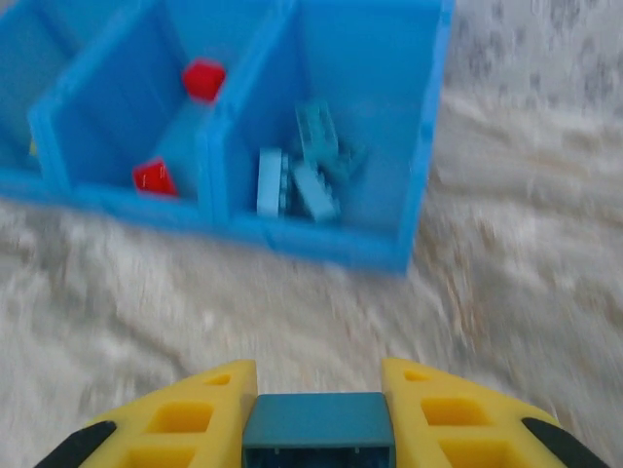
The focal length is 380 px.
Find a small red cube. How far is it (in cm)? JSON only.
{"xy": [204, 75], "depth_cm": 43.5}
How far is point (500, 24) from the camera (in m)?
0.37
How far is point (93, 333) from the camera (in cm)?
32.2
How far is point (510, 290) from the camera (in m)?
0.30
